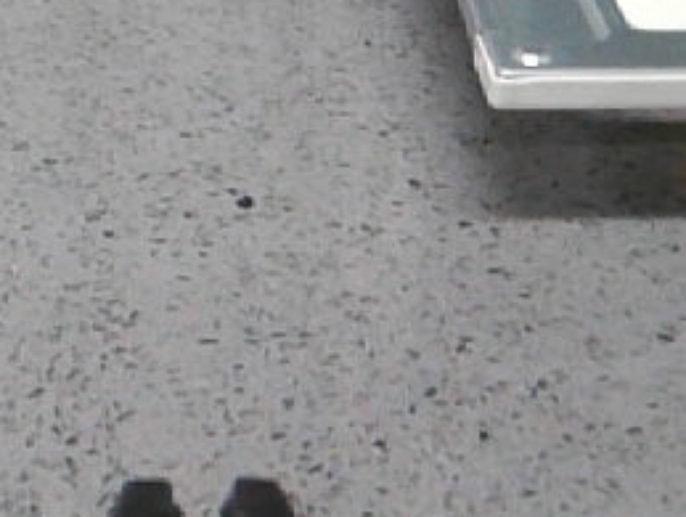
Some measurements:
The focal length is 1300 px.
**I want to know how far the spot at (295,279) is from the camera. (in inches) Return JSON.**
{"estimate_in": 9.9}

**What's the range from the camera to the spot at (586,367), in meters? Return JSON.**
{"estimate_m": 0.233}

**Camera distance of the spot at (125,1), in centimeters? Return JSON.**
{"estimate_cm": 35.7}

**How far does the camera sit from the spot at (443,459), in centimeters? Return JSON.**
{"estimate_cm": 21.2}

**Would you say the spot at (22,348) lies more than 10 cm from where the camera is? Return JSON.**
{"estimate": true}

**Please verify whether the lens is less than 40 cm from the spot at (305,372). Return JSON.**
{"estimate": true}

